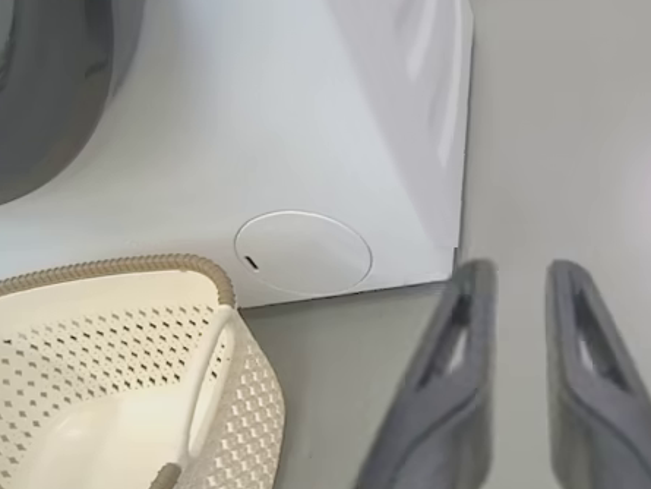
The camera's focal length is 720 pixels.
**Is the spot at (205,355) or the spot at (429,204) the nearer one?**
The spot at (205,355)

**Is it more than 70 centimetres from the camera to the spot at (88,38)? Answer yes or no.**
No

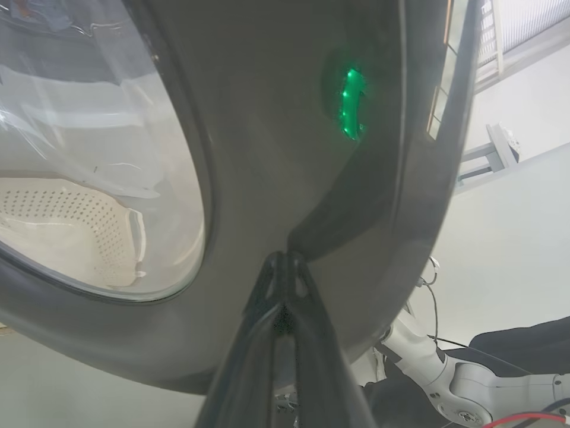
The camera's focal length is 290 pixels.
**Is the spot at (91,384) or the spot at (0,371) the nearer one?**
The spot at (0,371)

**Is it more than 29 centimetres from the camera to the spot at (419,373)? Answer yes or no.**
Yes

